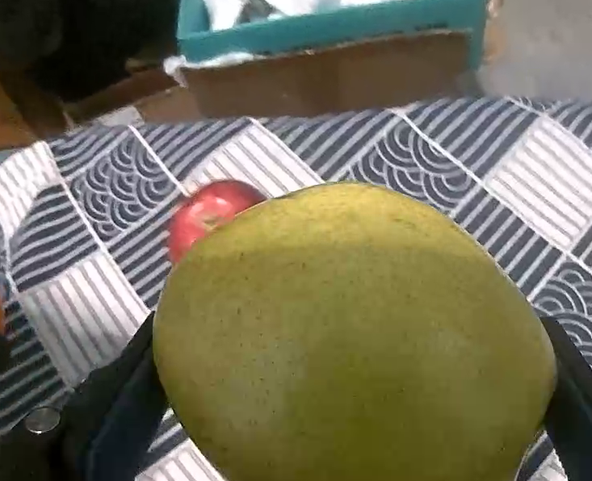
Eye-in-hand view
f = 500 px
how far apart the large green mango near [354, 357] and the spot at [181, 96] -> 74.8 cm.
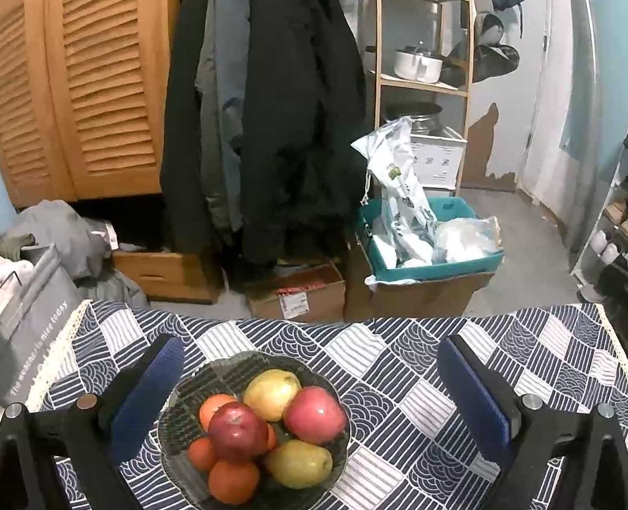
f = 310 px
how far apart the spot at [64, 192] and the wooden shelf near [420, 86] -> 110.0 cm.
